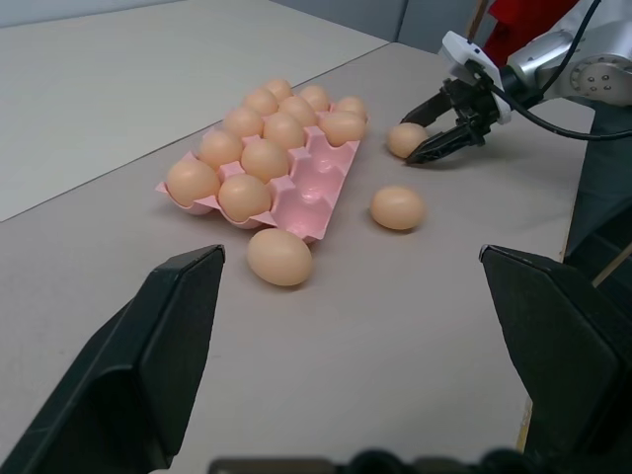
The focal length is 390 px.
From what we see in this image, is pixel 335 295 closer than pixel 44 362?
No

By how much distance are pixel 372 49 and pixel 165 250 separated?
0.589 metres

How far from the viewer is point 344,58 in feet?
2.133

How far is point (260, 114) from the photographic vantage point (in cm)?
38.8

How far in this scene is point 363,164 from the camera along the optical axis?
41.3cm

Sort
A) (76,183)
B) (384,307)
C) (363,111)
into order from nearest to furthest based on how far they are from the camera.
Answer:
(384,307) → (76,183) → (363,111)

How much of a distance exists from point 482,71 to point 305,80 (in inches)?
10.55

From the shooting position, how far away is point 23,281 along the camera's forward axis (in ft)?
0.816

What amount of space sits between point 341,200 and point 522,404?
0.700ft

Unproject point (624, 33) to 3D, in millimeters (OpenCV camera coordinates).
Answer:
(268, -179, 333)

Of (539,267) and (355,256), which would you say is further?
(355,256)

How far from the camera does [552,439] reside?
0.236 ft

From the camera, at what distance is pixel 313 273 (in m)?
0.289

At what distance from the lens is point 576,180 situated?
0.436 meters

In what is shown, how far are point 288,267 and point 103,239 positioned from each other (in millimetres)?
143

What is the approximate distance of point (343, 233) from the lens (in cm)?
32.6

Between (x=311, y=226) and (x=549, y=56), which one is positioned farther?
(x=549, y=56)

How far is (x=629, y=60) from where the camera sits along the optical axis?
0.329m

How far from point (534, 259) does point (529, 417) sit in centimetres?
18.9

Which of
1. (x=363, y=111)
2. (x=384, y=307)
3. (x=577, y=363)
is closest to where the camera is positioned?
(x=577, y=363)

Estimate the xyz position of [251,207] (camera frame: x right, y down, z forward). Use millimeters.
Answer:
(-47, -23, 286)

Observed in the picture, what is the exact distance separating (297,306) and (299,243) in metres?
0.043

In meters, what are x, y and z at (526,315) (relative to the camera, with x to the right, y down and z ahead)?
(0.045, 0.016, 0.082)
